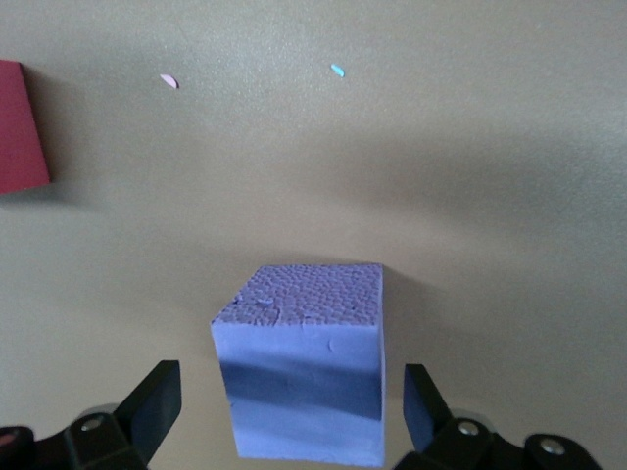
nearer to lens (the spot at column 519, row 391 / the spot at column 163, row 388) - The spot at column 163, row 388
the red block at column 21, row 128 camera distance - 7.1 inches
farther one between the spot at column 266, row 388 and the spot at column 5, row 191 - The spot at column 5, row 191
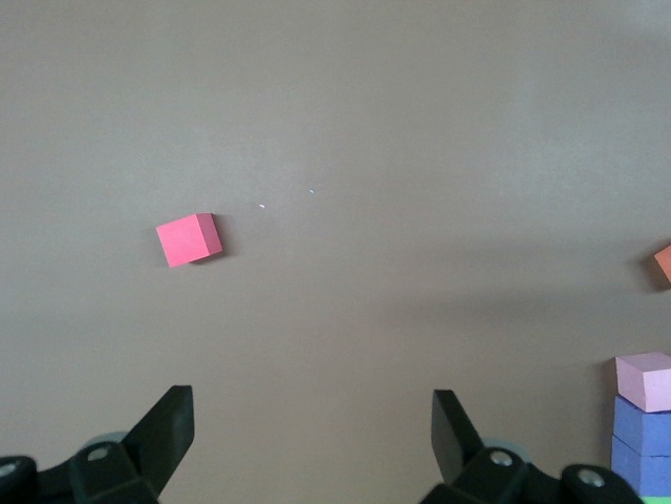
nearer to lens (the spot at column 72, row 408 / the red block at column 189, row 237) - The red block at column 189, row 237
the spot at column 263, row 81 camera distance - 23.0 inches
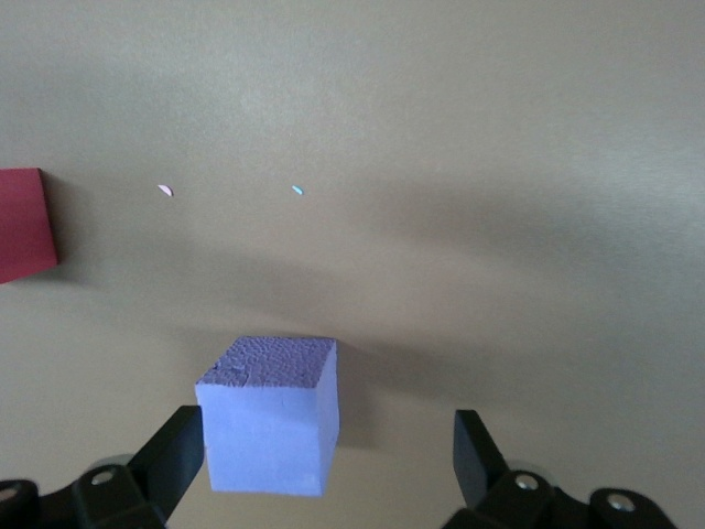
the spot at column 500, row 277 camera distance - 9.3 inches
